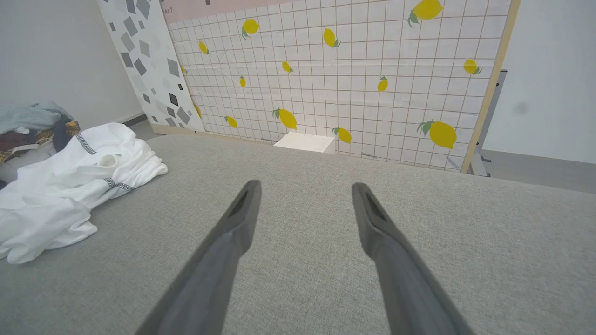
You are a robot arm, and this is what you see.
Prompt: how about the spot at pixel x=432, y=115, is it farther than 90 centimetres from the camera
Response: No

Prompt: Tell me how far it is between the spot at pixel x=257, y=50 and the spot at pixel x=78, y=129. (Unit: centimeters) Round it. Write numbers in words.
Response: One hundred eleven centimetres

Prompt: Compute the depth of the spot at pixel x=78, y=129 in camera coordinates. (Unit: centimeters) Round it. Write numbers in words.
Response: One hundred twenty-one centimetres

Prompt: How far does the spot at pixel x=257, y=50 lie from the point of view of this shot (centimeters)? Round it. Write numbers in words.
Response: Eighty-nine centimetres

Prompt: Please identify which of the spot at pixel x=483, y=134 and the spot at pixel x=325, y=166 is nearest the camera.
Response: The spot at pixel x=325, y=166

